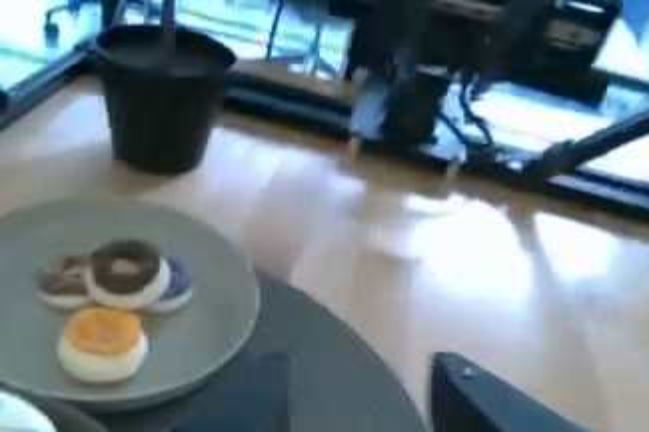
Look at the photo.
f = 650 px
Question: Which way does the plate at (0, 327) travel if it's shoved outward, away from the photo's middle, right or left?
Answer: left

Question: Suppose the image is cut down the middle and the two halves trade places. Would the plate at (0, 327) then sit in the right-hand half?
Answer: yes

